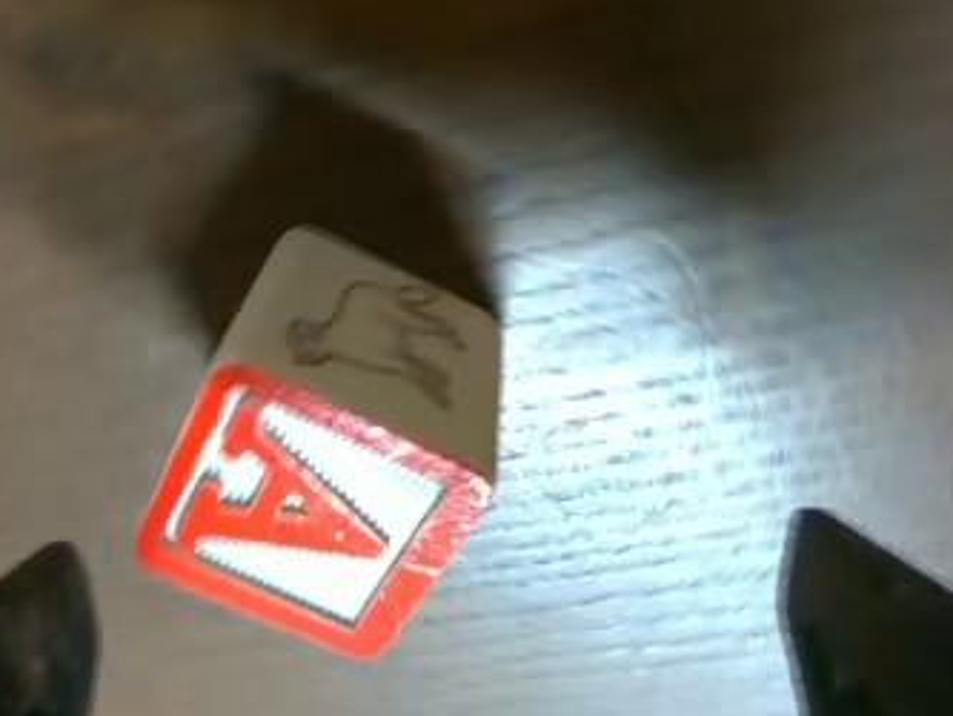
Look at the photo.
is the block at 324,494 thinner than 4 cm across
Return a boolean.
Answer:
true
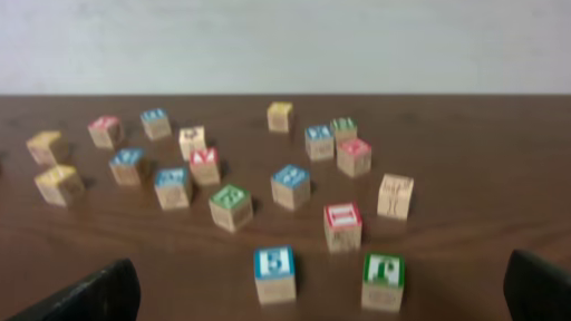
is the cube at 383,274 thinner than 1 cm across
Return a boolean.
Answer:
false
